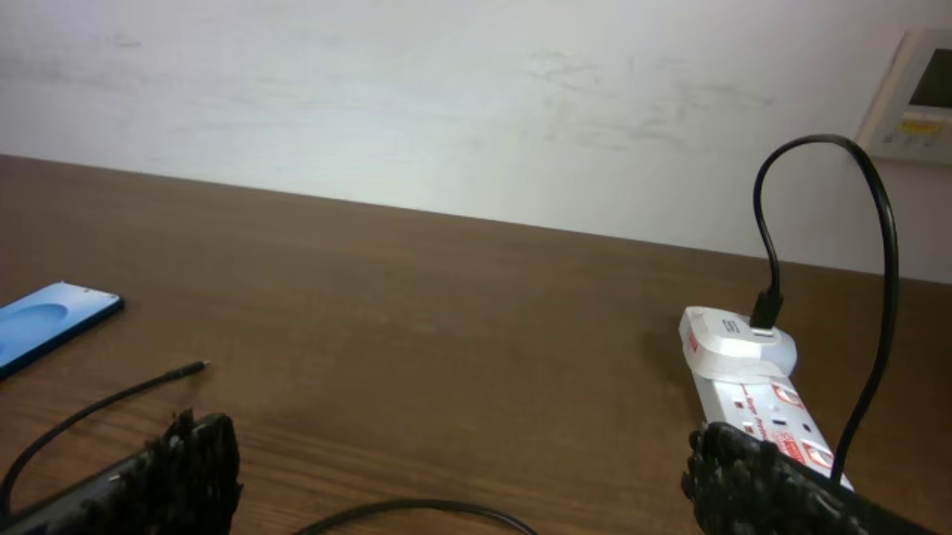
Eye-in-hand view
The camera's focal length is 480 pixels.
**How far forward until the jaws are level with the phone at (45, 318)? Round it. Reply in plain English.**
Counting only the direction the gripper points, the phone at (45, 318) is ahead of the jaw tips by 25 centimeters.

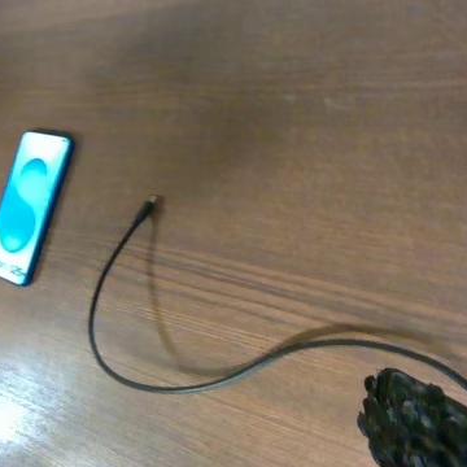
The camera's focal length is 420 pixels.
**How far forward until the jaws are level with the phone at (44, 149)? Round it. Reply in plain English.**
Counting only the direction the gripper points, the phone at (44, 149) is ahead of the jaw tips by 37 centimeters.

